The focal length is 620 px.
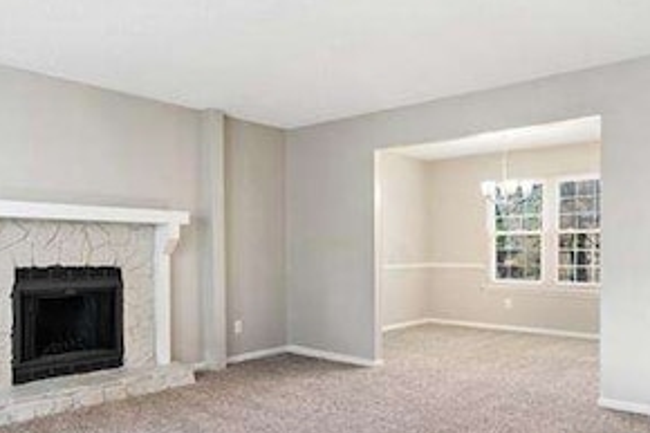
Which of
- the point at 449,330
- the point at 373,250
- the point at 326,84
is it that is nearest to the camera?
the point at 326,84

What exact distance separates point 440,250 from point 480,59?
5334 millimetres

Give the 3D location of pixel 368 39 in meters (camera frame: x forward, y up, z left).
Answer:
(3.93, 1.10, -0.24)

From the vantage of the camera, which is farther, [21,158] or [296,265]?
[296,265]

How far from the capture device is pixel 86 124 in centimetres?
468

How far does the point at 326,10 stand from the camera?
3.41 metres

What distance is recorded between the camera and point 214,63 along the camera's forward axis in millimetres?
4301

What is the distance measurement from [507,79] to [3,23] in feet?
11.8

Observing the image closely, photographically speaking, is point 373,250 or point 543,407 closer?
point 543,407

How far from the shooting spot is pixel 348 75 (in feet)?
15.4

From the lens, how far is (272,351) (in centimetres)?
638

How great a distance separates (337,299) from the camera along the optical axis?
245 inches

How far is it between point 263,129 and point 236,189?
2.49ft

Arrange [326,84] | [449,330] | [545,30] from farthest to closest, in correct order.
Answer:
[449,330], [326,84], [545,30]

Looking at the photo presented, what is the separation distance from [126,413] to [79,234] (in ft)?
4.64

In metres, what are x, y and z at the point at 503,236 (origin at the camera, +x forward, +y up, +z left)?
(8.97, -0.29, -2.40)

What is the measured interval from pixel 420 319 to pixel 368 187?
3932mm

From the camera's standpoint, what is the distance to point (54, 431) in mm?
3572

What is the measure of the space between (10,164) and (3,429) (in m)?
1.81

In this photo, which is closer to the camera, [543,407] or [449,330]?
[543,407]

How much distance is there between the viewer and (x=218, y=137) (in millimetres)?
5681

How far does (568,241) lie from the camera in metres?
8.47

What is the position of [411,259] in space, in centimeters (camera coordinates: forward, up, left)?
(924, -63, -119)
